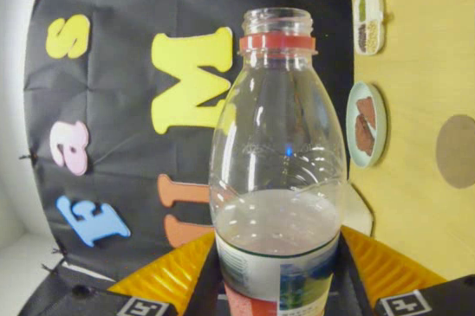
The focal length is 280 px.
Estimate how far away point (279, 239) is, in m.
0.10
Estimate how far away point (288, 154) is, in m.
0.10
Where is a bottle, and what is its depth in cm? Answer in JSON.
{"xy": [279, 162], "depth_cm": 10.0}
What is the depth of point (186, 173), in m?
0.85
